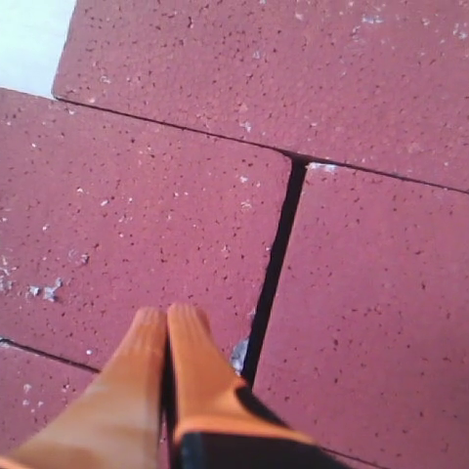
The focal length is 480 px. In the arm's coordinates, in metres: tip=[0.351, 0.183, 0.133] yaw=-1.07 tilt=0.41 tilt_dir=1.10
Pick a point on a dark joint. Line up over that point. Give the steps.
Dark joint: at (275, 259)
Spot straight below the gripper: (218, 280)
Gap right in the image ≈ 0.025 m
Gap up in the image ≈ 0.011 m
Image right, in the arm's axes = (cos(yaw), sin(yaw)) = (cos(-1.07), sin(-1.07)) = (0.480, -0.877)
Image up, in the arm's axes = (-sin(yaw), cos(yaw)) = (0.877, 0.480)
Move = gap right × image right + gap up × image up = 0.025 × (0.480, -0.877) + 0.011 × (0.877, 0.480) = (0.022, -0.017) m
Goal = tip + move = (0.351, 0.183) + (0.022, -0.017) = (0.373, 0.166) m
Length of the move = √(0.022² + (-0.017)²) = 0.028 m
Already lined up (within 0.02 m)? 0.028 ≥ 0.02, so no
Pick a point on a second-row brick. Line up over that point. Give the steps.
Second-row brick: at (85, 205)
Spot straight below the gripper: (218, 280)
Gap right in the image ≈ -0.064 m
Gap up in the image ≈ 0.033 m
Image right, in the arm's axes = (cos(yaw), sin(yaw)) = (cos(-1.07), sin(-1.07)) = (0.480, -0.877)
Image up, in the arm's axes = (-sin(yaw), cos(yaw)) = (0.877, 0.480)
Move = gap right × image right + gap up × image up = -0.064 × (0.480, -0.877) + 0.033 × (0.877, 0.480) = (-0.002, 0.072) m
Goal = tip + move = (0.351, 0.183) + (-0.002, 0.072) = (0.349, 0.255) m
Length of the move = √((-0.002)² + 0.072²) = 0.072 m
Already lined up (within 0.02 m)? 0.072 ≥ 0.02, so no
